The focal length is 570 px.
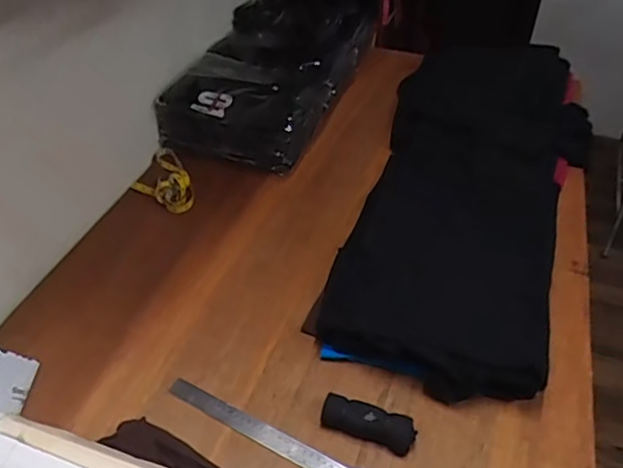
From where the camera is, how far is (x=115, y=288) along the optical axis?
961mm

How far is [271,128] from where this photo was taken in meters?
1.12

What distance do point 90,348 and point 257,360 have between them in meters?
0.25

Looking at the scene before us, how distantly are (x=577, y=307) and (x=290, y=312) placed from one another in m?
0.52

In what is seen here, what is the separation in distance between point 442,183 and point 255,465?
71.5 cm

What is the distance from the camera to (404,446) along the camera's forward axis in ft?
2.51

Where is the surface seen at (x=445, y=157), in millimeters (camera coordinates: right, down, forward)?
(287, -164, 1223)

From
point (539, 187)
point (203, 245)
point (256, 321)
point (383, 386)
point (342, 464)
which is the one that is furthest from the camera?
point (539, 187)

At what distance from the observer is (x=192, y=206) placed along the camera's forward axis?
1121 millimetres

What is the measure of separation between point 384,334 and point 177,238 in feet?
1.44

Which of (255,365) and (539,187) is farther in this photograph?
(539,187)

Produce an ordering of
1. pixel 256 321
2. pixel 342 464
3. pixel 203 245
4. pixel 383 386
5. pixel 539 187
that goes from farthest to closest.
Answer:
pixel 539 187 > pixel 203 245 > pixel 256 321 > pixel 383 386 > pixel 342 464

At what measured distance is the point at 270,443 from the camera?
0.78m

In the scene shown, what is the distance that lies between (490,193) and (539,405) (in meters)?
0.51

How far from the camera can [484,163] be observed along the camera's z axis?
1193 millimetres

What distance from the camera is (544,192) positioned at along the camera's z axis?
1.19m

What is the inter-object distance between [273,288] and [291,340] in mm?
119

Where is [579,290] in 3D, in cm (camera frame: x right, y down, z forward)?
(49.0, 10.3, 104.2)

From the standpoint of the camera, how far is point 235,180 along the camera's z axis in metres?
1.20

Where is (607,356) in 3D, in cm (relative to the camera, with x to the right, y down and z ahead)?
(96.4, 40.0, 186.0)

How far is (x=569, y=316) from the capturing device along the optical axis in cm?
102.8
